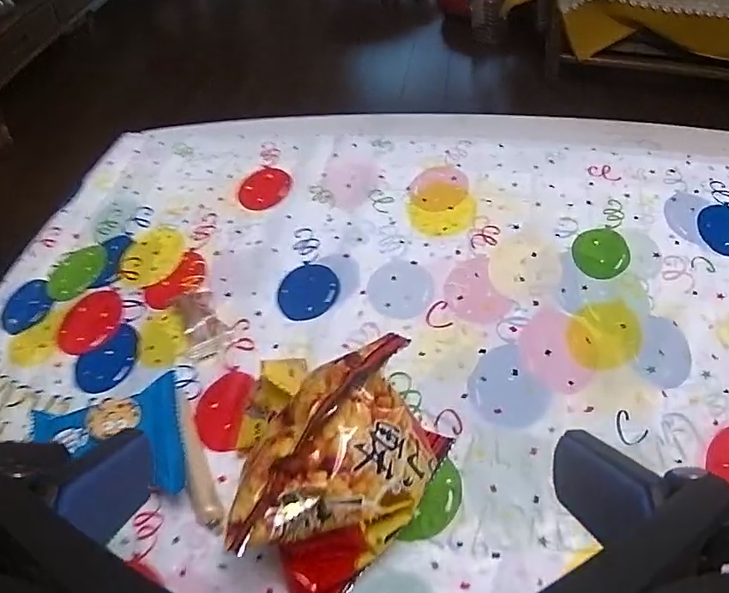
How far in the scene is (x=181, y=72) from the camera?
89.99 inches

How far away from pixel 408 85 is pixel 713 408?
6.204 feet

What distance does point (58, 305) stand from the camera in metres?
0.394

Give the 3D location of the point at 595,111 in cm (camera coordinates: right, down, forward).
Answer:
(70.8, -56.4, 181.1)

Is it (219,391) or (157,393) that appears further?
(219,391)

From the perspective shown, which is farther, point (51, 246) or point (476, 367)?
point (51, 246)

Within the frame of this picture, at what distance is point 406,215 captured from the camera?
42.2 cm

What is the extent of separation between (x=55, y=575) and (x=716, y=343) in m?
0.351

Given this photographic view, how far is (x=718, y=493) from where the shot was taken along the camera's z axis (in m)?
0.080

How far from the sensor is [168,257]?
416mm

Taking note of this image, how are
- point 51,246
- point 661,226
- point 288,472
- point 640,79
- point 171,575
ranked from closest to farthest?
point 288,472 → point 171,575 → point 661,226 → point 51,246 → point 640,79

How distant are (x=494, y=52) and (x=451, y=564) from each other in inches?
85.61

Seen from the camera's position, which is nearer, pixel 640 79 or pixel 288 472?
pixel 288 472

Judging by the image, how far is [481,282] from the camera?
373mm

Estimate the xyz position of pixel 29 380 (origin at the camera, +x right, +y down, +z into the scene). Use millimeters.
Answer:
(-204, 52, 350)

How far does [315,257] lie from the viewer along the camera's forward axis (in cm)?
40.2

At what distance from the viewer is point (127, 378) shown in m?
0.347

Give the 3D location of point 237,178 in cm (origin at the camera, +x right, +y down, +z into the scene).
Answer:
(-9.5, -8.8, 46.9)

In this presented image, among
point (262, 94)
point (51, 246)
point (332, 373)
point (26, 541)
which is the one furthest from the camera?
point (262, 94)

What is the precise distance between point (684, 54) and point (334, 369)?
2024mm

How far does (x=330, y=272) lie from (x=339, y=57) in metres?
2.034

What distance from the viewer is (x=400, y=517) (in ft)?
0.790

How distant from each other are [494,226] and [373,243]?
7.9 cm
